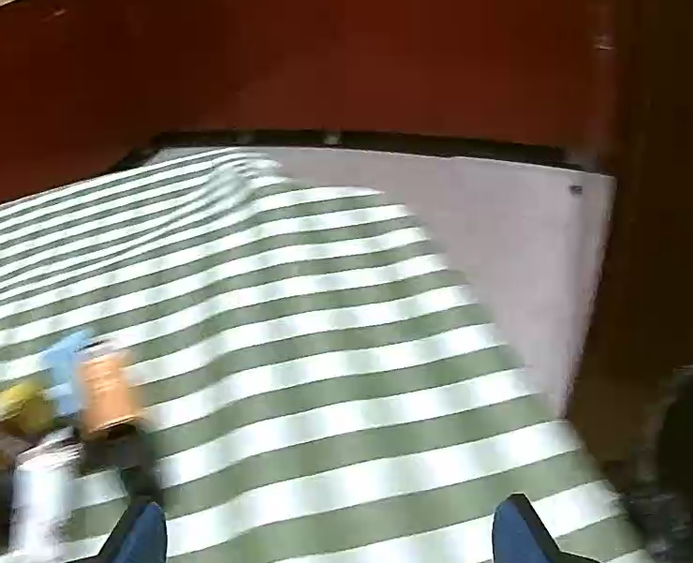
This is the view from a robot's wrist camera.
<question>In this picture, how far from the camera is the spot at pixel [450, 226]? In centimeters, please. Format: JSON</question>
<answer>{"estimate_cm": 146.1}</answer>
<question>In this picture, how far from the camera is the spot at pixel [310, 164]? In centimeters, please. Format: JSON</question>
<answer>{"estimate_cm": 182.7}</answer>
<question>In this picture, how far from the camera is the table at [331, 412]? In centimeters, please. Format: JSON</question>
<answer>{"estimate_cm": 20.5}</answer>
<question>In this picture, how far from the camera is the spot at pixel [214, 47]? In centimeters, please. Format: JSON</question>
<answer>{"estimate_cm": 177.5}</answer>
